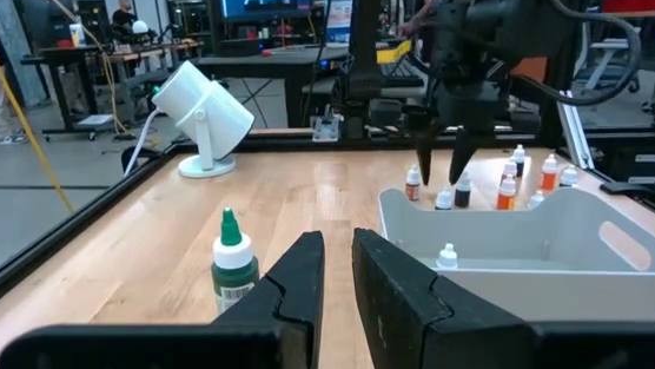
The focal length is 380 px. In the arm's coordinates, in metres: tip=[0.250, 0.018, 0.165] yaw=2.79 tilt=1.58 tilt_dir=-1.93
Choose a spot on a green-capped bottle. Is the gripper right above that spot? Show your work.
Green-capped bottle: at (232, 256)
Where the gripper would land: below the picture
Error right in the picture ~ -0.059 m
Error up in the picture ~ 0.129 m
Picture right, in the arm's axes = (cos(yaw), sin(yaw)) = (cos(2.79), sin(2.79)) = (-0.939, 0.344)
Picture up, in the arm's axes = (-sin(yaw), cos(yaw)) = (-0.344, -0.939)
Move = error right * picture right + error up * picture up = -0.059 * (-0.939, 0.344) + 0.129 * (-0.344, -0.939) = (0.011, -0.141) m
Target = tip + move = (0.250, 0.018) + (0.011, -0.141) = (0.261, -0.123) m
Distance to move = sqrt(0.011**2 + (-0.141)**2) = 0.141 m
Lined up (within 0.02 m)? 0.141 >= 0.02, so no
